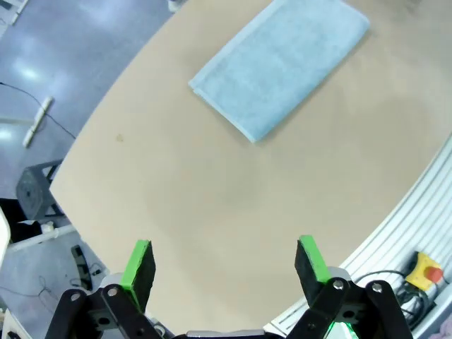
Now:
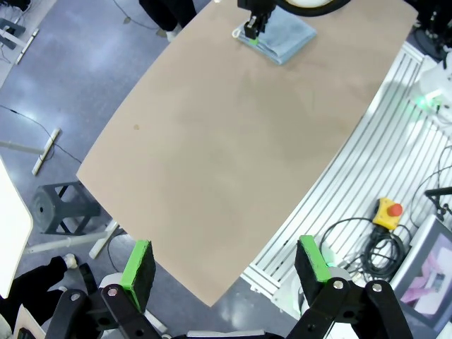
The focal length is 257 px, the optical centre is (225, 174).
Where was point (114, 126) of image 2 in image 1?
[91, 133]
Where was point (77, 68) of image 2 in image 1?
[74, 29]
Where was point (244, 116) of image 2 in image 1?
[276, 143]
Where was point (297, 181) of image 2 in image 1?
[336, 245]
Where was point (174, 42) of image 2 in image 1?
[178, 13]
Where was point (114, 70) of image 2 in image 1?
[113, 33]
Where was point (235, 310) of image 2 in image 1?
hidden
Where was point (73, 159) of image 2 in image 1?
[65, 132]
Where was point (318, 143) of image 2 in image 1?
[373, 195]
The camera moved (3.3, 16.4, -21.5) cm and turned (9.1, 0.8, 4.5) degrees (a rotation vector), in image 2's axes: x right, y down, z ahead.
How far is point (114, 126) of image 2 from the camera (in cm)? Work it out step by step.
Same point in image 1: (91, 133)
Lens distortion: too large to triangulate
Depth ≈ 74.6 cm
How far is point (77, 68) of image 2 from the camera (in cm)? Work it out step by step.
Same point in image 1: (74, 29)
Lens distortion: too large to triangulate
Depth ≈ 191.0 cm
